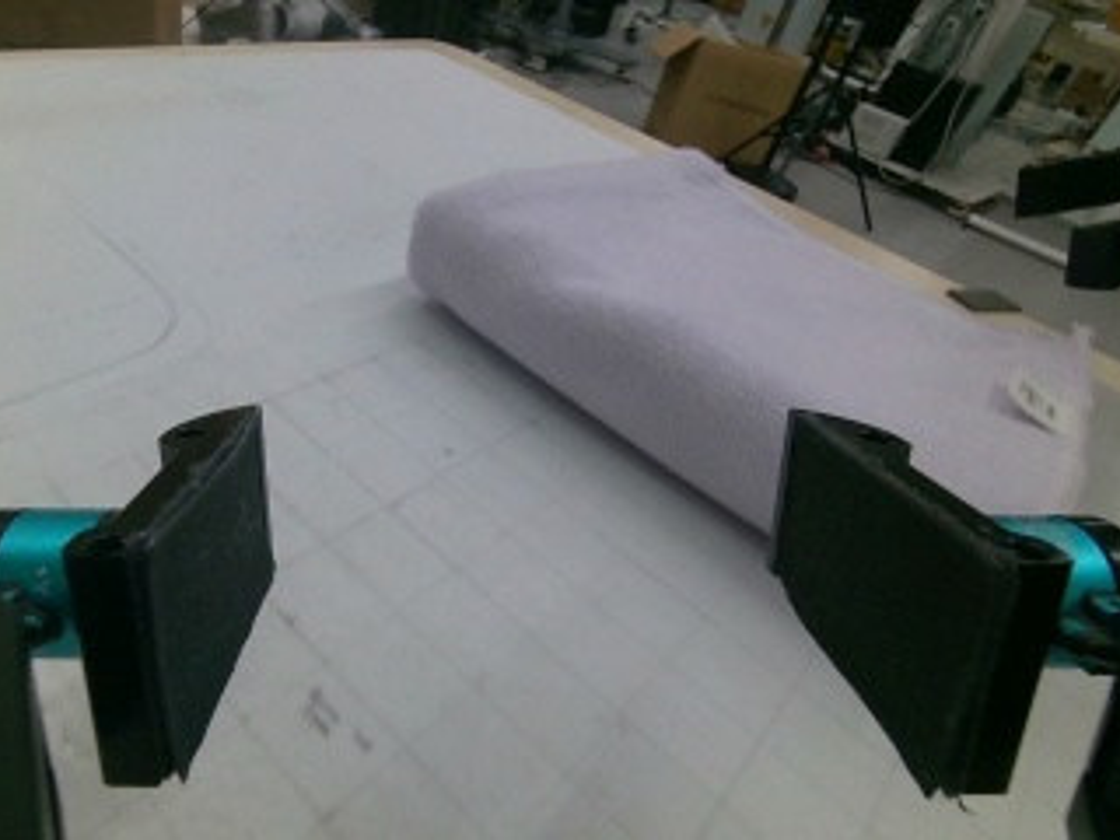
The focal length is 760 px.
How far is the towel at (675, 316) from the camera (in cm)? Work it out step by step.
Physical span ≈ 19.4 cm
Opposite edges: (421, 203), (1076, 495)
Span in pixels = sqrt((1076 - 421)^2 + (495 - 203)^2) = 717 px
Distance = focal length * physical span / span in pixels = 760 * 19.4 / 717 = 20.6 cm
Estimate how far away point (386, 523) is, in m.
0.184
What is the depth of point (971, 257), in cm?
248.5
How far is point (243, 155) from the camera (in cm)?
32.8
